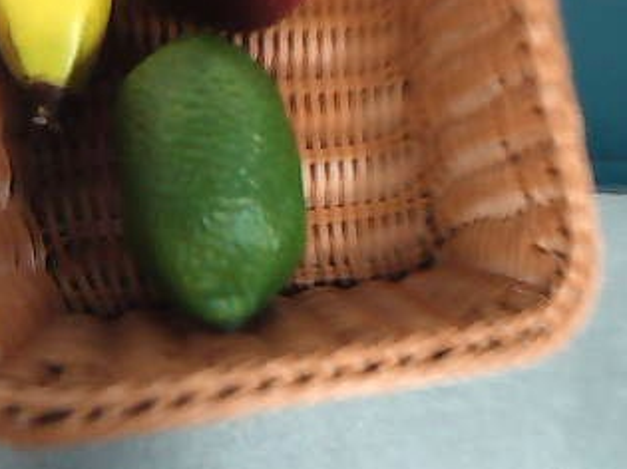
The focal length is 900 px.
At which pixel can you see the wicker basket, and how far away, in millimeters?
(538, 211), 282 millimeters

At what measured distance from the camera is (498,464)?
12.55 inches

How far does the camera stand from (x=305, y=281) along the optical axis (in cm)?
31.1

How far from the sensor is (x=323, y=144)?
0.32 metres

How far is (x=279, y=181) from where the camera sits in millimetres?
262

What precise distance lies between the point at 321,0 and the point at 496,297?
0.412ft

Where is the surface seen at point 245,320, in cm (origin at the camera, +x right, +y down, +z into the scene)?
(-2.0, 2.6, 27.4)

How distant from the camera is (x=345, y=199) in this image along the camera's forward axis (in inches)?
12.45

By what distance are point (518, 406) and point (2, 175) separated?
0.623 feet

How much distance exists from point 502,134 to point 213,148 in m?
0.10

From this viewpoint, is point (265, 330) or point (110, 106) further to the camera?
point (110, 106)

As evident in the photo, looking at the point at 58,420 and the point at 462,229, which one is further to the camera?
the point at 462,229

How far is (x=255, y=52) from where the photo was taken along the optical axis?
0.32 metres

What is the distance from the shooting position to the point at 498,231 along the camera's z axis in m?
0.30

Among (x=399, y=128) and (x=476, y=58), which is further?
(x=399, y=128)

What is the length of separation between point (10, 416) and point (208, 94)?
0.327ft

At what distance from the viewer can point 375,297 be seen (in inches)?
11.79

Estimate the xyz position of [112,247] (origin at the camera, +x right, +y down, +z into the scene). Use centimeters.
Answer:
(-6.4, 0.5, 30.0)

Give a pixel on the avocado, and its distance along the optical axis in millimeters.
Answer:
(211, 179), 255 millimeters
